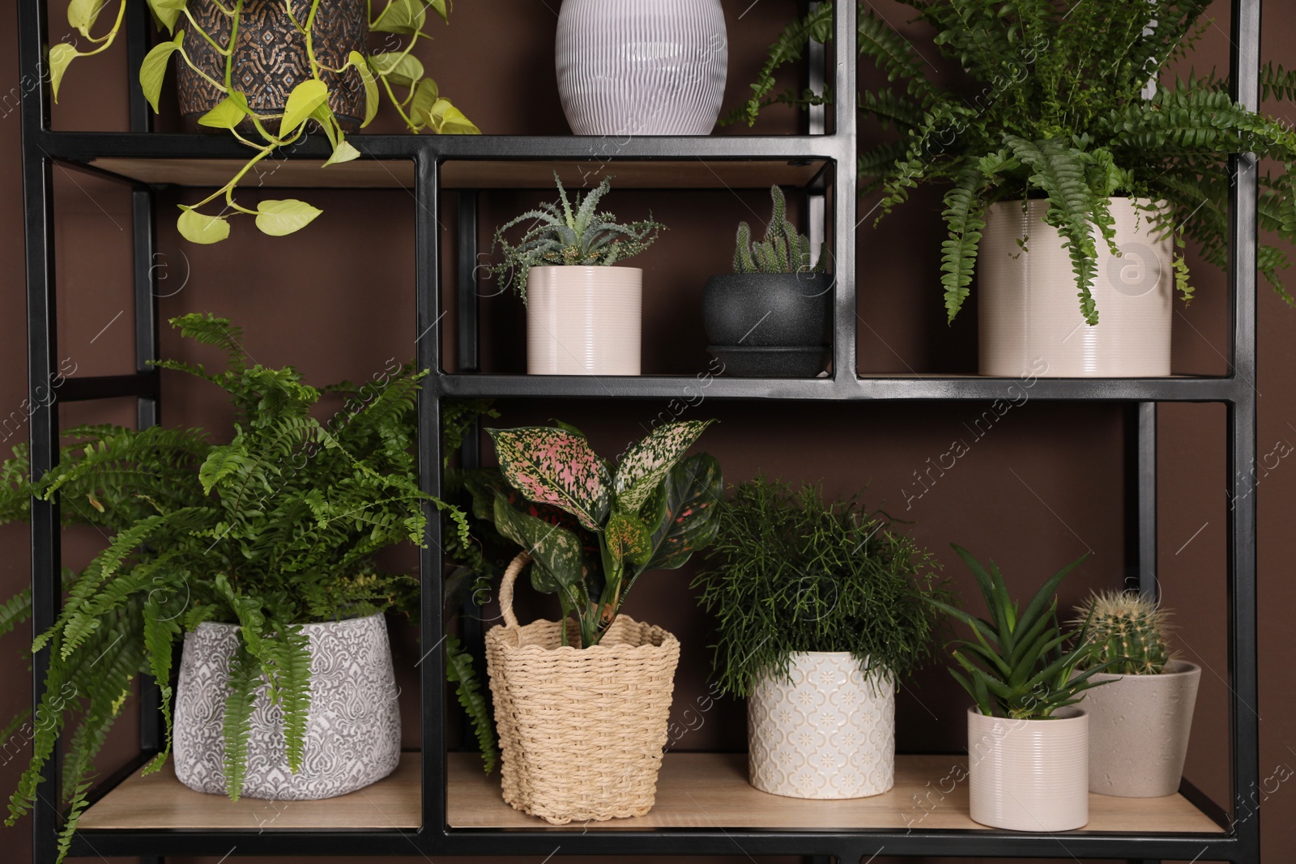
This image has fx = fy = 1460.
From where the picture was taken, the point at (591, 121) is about 126.1 cm away.
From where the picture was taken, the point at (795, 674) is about 127.2 cm away.
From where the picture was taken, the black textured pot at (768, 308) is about 123.9 cm away.
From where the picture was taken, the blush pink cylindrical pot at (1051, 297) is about 122.4 cm away.
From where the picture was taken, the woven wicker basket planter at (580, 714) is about 122.7 cm away.
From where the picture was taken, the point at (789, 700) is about 127.6 cm away.
